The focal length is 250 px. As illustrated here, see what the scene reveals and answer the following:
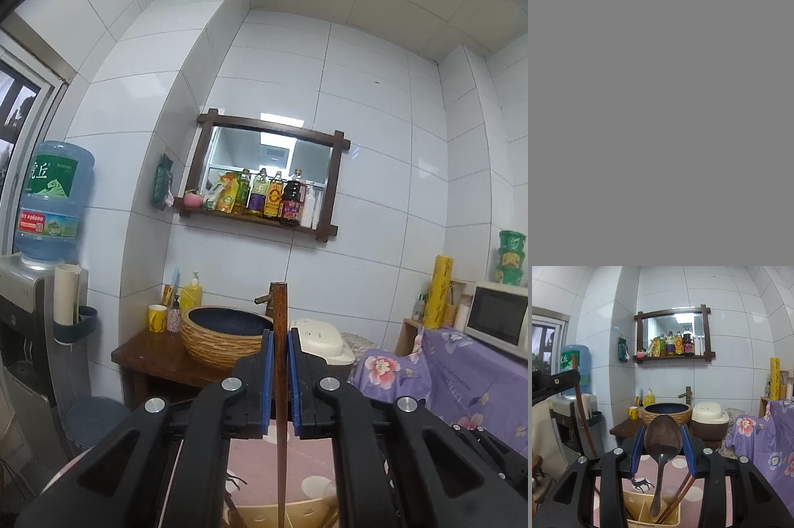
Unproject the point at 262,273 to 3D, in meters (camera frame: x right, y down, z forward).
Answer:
(-0.009, 0.045, 1.175)

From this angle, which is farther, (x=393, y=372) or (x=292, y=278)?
(x=292, y=278)

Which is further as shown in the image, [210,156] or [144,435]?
[210,156]

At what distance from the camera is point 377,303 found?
1.189 metres

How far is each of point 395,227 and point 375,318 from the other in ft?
1.607

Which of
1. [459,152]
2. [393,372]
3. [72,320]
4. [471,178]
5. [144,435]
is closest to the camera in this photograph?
[144,435]

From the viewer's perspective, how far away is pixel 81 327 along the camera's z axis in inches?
24.18

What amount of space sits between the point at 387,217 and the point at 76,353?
1.543 metres

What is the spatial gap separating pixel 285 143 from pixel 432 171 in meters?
0.882

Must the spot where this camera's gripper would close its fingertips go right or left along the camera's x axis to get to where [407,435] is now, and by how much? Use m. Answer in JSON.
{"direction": "right", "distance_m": 0.029}

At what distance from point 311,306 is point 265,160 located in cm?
75.6

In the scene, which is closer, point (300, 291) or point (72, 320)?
point (72, 320)

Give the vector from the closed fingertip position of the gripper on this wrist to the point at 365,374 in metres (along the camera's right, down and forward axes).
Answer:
(0.339, 0.341, 0.620)

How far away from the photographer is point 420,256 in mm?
1180

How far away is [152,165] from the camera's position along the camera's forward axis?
82.5 cm

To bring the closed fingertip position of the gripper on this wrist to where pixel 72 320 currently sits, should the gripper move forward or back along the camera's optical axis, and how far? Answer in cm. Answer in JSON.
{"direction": "forward", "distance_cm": 44.5}

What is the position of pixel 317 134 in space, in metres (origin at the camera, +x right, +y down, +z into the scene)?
(0.255, -0.649, 1.098)

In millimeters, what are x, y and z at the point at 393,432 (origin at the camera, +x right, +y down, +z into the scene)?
(38, 51, 54)

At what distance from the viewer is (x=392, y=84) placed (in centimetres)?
112.4

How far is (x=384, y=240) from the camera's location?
1.174 meters

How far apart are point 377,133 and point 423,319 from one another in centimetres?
102.5

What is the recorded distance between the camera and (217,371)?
2.542 feet

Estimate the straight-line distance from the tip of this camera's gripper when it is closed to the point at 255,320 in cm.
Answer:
93.7

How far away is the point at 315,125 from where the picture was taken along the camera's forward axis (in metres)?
1.143

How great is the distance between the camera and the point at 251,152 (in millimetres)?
1158

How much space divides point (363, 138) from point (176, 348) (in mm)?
1355

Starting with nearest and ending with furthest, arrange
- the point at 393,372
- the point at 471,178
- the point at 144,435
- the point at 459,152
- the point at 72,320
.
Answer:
the point at 144,435 < the point at 72,320 < the point at 393,372 < the point at 471,178 < the point at 459,152
